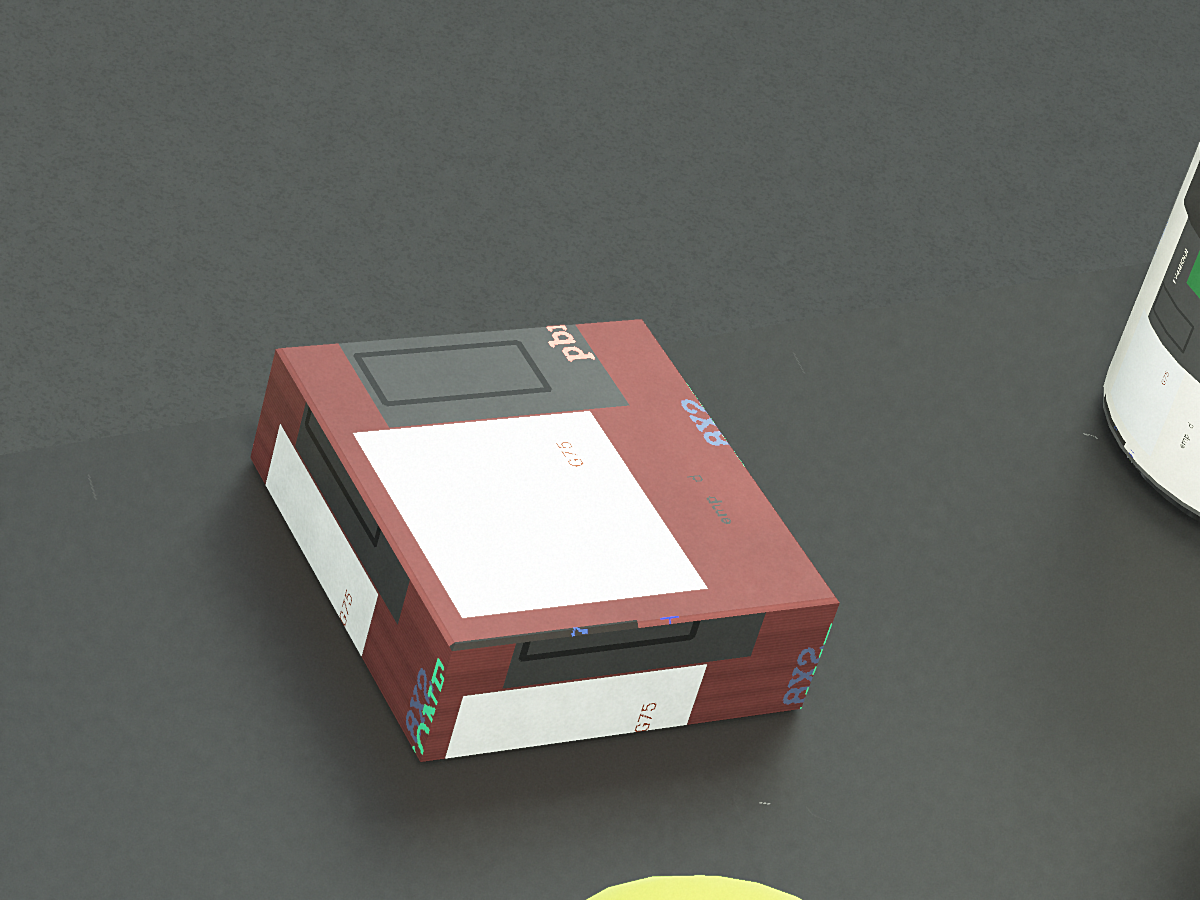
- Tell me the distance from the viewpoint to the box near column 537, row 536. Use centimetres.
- 64.2 centimeters
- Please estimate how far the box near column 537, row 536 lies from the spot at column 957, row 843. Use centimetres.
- 9.1 centimeters
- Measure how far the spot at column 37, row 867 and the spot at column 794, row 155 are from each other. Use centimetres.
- 169.3 centimeters
